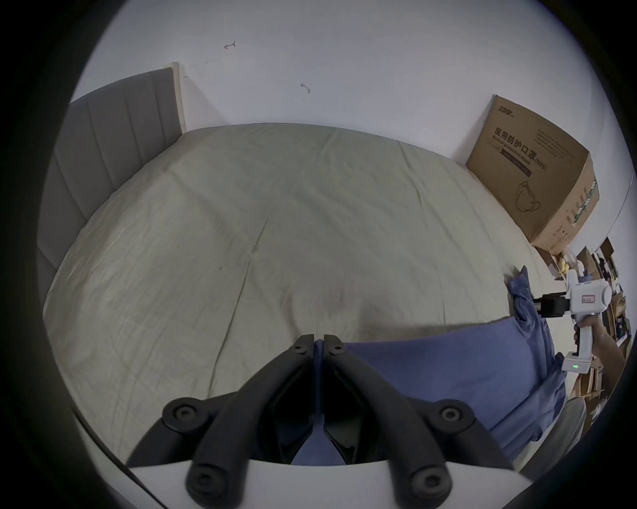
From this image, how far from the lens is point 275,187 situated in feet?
1.119

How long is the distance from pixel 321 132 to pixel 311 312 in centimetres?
66.9

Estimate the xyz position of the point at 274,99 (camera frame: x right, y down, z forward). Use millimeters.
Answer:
(-190, -664, 607)

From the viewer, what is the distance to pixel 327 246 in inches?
10.39

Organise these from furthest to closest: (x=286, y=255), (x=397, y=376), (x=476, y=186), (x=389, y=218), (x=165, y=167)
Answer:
1. (x=476, y=186)
2. (x=165, y=167)
3. (x=389, y=218)
4. (x=286, y=255)
5. (x=397, y=376)

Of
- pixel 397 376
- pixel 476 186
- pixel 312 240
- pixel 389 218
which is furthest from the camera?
pixel 476 186

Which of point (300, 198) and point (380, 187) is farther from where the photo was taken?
point (380, 187)

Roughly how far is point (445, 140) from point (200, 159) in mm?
1068

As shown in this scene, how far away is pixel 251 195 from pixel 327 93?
648 mm

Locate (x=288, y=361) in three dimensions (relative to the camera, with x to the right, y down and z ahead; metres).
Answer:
(-0.014, 0.050, 0.079)

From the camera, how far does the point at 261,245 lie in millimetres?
252

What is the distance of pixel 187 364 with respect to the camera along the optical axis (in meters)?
0.145

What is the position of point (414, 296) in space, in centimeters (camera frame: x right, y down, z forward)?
(12.9, 5.6, 23.0)

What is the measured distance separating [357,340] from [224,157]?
514 millimetres

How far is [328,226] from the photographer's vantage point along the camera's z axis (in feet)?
0.949

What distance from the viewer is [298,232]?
0.274 metres

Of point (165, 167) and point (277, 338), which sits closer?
point (277, 338)

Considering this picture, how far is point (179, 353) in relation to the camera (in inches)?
5.91

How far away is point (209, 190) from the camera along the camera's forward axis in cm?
32.0

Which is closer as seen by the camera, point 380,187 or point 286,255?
point 286,255

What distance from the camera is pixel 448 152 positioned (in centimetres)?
75.3

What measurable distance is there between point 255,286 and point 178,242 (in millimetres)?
154

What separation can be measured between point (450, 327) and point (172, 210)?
49.7 cm
